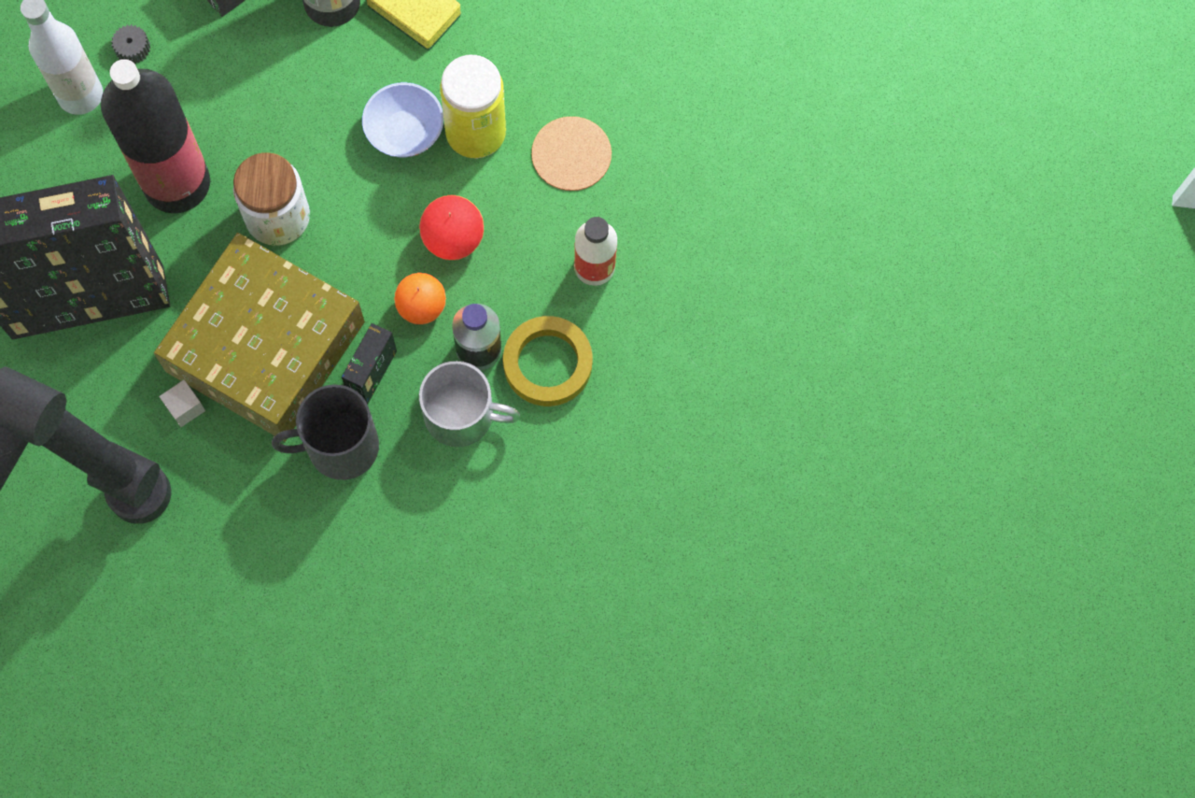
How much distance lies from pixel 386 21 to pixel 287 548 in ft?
2.38

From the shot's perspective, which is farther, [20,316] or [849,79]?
[849,79]

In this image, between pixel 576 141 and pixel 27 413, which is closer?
pixel 27 413

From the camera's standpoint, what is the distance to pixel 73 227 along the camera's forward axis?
2.12m

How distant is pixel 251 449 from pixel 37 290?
320 millimetres

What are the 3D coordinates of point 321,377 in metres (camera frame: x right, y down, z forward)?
(-0.342, -0.027, 2.340)

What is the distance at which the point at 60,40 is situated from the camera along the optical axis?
231.5 cm

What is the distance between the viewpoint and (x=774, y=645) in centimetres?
228.1

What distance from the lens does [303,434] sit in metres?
2.28

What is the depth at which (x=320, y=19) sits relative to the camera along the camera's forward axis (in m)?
2.50

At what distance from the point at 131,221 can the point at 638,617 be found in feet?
2.50

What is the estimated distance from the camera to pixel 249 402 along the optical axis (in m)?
2.28

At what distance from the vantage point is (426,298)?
234.2 centimetres

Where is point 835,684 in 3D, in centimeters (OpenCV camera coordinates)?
(28.6, 34.3, 226.9)

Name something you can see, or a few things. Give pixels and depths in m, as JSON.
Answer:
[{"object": "box", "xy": [75, 259], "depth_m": 2.189}, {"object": "gear", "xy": [131, 44], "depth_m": 2.475}]

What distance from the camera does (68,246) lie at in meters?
2.15

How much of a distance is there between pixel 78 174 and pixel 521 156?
57.3cm
